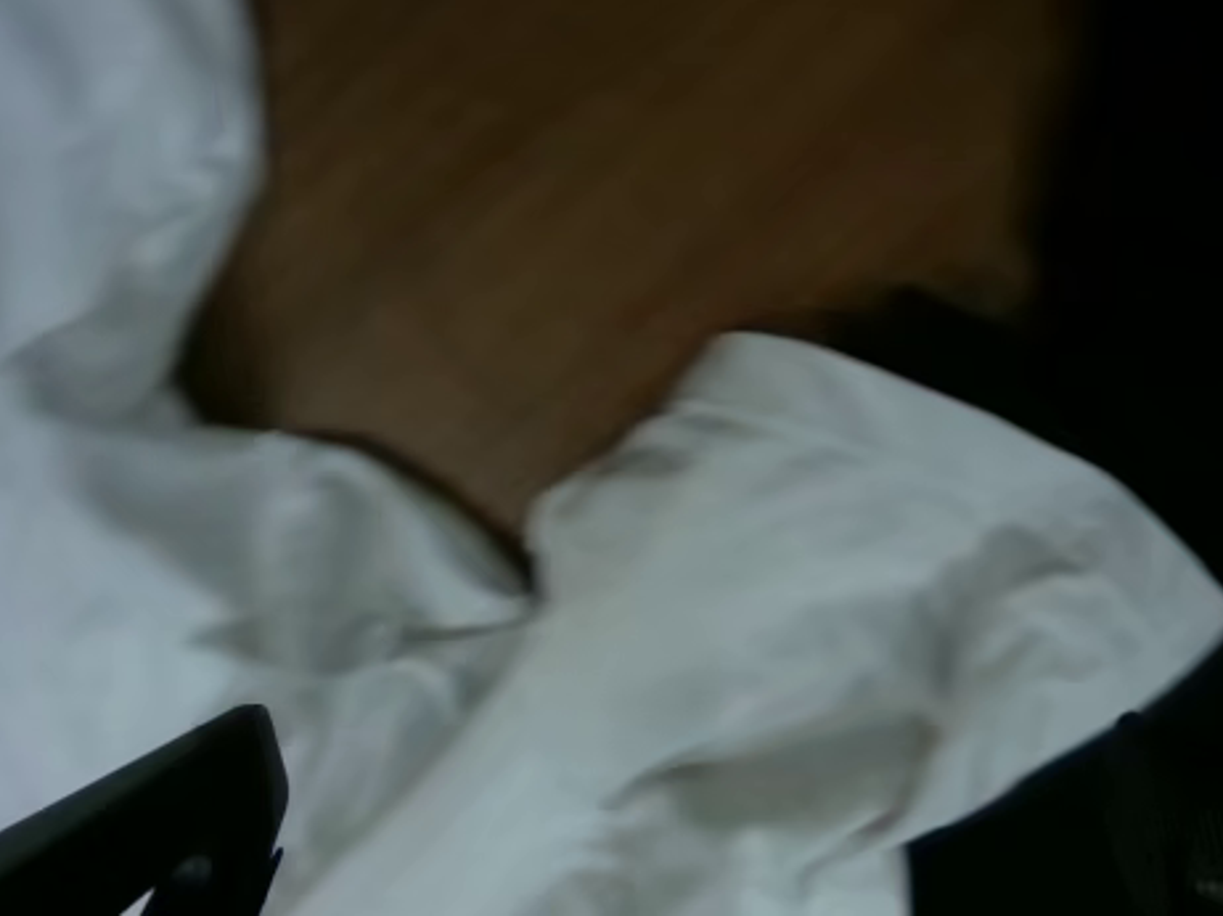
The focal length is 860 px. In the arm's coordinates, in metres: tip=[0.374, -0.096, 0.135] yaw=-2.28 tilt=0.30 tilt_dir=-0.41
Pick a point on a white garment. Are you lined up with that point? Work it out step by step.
White garment: pixel (869, 599)
Spot straight below the gripper: (762, 488)
Error right in the image ≈ 0.030 m
Error up in the image ≈ -0.030 m
Image right, in the arm's axes = (cos(yaw), sin(yaw)) = (cos(-2.28), sin(-2.28)) = (-0.651, -0.759)
Image up, in the arm's axes = (-sin(yaw), cos(yaw)) = (0.759, -0.651)
Move = error right × image right + error up × image up = 0.030 × (-0.651, -0.759) + (-0.030) × (0.759, -0.651) = (-0.042, -0.003) m
New position = tip + move = (0.374, -0.096) + (-0.042, -0.003) = (0.332, -0.099) m
Distance to move = √((-0.042)² + (-0.003)²) = 0.042 m
Lined up (within 0.02 m)? 0.042 ≥ 0.02, so no
